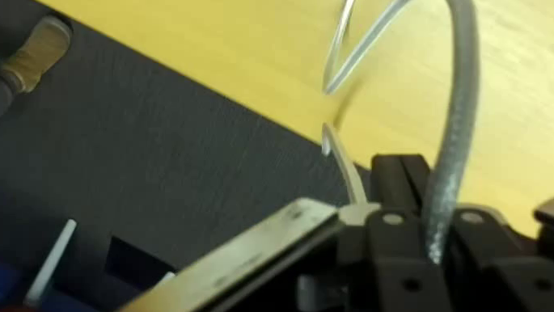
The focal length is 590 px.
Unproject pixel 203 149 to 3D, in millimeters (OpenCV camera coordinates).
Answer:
(-193, -19, 1572)

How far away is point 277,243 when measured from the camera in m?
0.115

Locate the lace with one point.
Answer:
(466,52)

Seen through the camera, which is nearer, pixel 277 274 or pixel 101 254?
pixel 277 274

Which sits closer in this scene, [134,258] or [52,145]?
[52,145]

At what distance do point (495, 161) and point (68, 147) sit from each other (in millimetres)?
1519

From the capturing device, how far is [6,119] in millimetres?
1755

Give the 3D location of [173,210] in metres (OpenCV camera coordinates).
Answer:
(-0.305, 0.160, 1.774)

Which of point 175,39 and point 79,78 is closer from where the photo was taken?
point 175,39

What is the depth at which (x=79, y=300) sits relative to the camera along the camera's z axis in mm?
2264

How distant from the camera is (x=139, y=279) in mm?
2064

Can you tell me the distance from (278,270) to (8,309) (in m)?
1.794

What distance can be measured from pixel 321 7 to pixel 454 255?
1.000 feet

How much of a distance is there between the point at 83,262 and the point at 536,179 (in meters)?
1.920

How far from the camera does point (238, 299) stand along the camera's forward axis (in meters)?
0.100

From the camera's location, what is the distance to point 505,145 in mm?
423

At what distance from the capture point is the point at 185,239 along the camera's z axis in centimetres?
184.5

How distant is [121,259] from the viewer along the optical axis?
2023 mm
